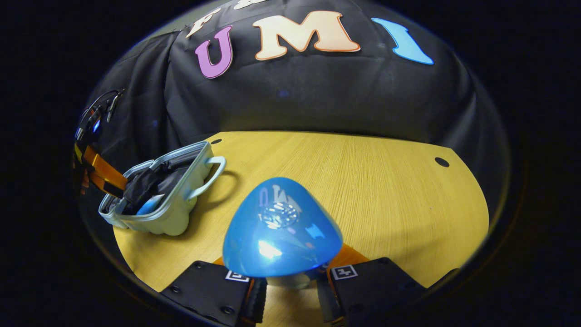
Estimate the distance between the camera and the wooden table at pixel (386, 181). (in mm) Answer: 249
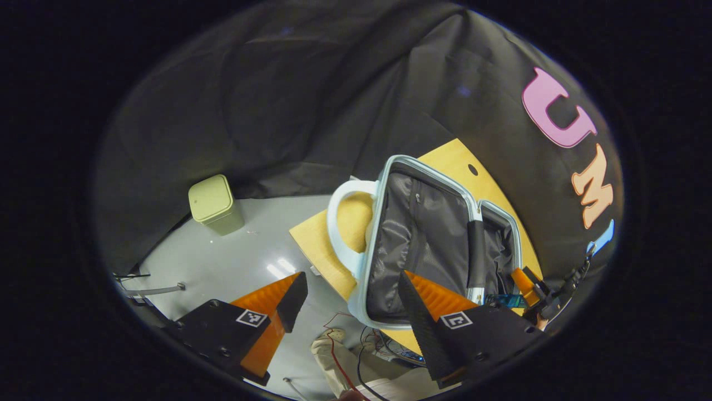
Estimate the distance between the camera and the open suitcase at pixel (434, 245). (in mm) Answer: 265
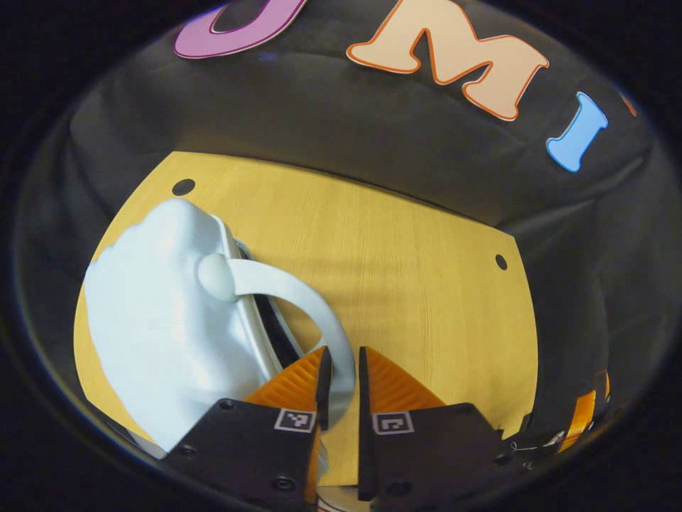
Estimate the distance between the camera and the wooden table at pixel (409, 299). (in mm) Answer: 404
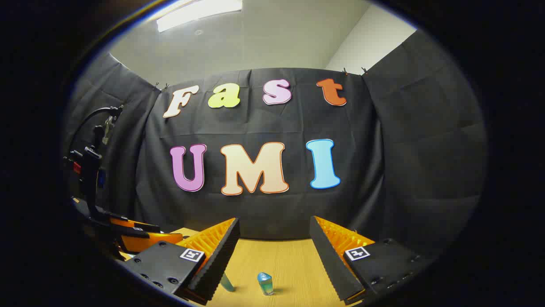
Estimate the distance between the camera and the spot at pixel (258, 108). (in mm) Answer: 903
